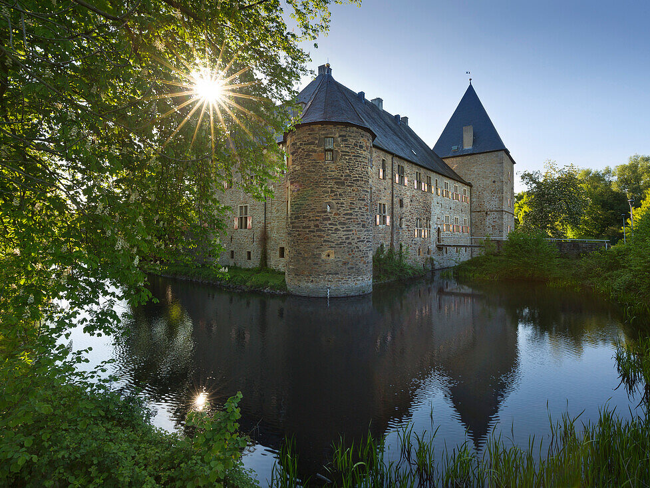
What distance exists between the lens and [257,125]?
537 centimetres

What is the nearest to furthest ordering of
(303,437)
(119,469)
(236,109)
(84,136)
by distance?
(119,469) → (84,136) → (303,437) → (236,109)

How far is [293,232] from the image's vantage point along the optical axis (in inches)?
566

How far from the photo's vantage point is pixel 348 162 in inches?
554

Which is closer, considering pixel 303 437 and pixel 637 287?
pixel 303 437

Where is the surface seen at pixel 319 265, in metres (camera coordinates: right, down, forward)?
(-0.20, 0.91, 13.85)

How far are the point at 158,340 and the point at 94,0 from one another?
7053 mm

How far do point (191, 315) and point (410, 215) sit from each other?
14.9 m

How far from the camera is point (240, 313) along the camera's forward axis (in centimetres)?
1114

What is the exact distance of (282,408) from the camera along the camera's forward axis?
15.9 feet

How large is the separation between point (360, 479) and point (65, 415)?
2.81 meters

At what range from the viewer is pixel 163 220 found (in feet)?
16.2

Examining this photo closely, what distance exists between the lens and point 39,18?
9.13ft

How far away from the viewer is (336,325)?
9.48m

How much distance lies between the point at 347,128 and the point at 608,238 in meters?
35.1

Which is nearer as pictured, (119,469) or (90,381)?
(119,469)

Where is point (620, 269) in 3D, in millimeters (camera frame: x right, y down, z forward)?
(12594, 1074, 13595)

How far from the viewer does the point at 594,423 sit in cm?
416

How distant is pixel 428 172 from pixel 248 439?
2222cm

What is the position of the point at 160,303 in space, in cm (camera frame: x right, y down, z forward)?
(-636, 230, 1319)

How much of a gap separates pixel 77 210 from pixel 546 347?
361 inches

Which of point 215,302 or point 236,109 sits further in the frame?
point 215,302

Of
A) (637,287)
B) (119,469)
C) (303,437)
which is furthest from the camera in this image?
(637,287)
